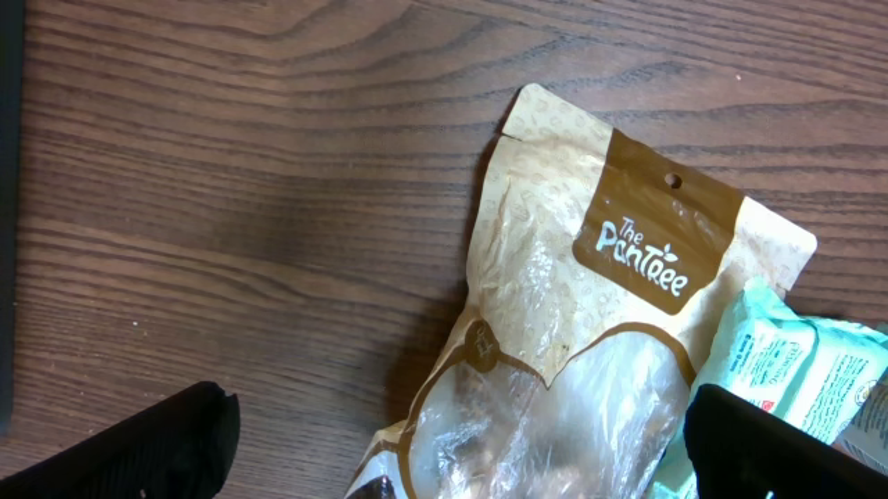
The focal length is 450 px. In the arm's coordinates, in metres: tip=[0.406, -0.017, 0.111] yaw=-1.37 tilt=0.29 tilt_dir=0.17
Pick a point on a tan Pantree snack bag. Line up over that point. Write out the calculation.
Tan Pantree snack bag: pixel (620, 244)
Going straight down, the gripper lands at: (441, 281)
Error right in the picture ≈ 0.072 m
Error up in the picture ≈ 0.022 m
Picture right, in the arm's axes = (cos(yaw), sin(yaw)) = (cos(-1.37), sin(-1.37)) = (0.199, -0.980)
Picture up, in the arm's axes = (-sin(yaw), cos(yaw)) = (0.980, 0.199)
Move = error right × picture right + error up × picture up = 0.072 × (0.199, -0.980) + 0.022 × (0.980, 0.199) = (0.036, -0.066) m
Goal = tip + move = (0.406, -0.017) + (0.036, -0.066) = (0.442, -0.083) m
Distance to move = √(0.036² + (-0.066)²) = 0.075 m
Lined up to begin with (within 0.02 m)? 0.075 ≥ 0.02, so no
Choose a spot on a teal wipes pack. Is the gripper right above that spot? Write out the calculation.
Teal wipes pack: pixel (802, 365)
Going straight down, the gripper lands at: (441, 281)
Error right in the picture ≈ 0.147 m
Error up in the picture ≈ -0.025 m
Picture right, in the arm's axes = (cos(yaw), sin(yaw)) = (cos(-1.37), sin(-1.37)) = (0.199, -0.980)
Picture up, in the arm's axes = (-sin(yaw), cos(yaw)) = (0.980, 0.199)
Move = error right × picture right + error up × picture up = 0.147 × (0.199, -0.980) + (-0.025) × (0.980, 0.199) = (0.005, -0.149) m
Goal = tip + move = (0.406, -0.017) + (0.005, -0.149) = (0.411, -0.166) m
Distance to move = √(0.005² + (-0.149)²) = 0.149 m
Lined up (within 0.02 m)? 0.149 ≥ 0.02, so no
